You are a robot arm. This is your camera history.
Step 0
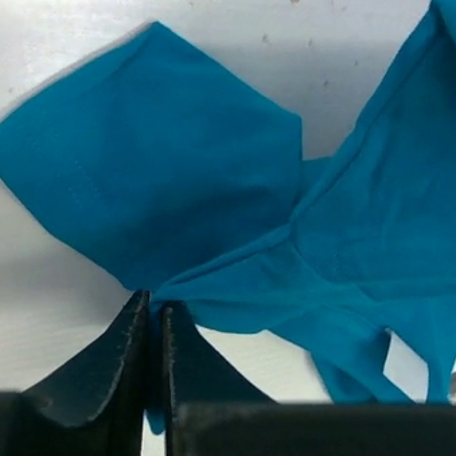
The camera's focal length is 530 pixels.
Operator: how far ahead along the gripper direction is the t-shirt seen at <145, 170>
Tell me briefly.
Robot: 4.7 centimetres from the fingertips.
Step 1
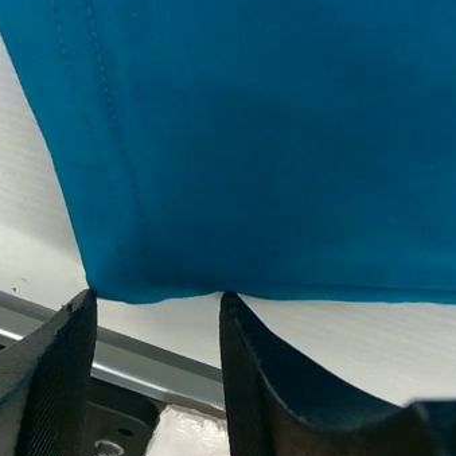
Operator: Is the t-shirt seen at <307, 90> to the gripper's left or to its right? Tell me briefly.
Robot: From what I can see, right.
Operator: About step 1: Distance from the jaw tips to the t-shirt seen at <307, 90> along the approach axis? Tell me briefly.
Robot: About 0.7 centimetres.
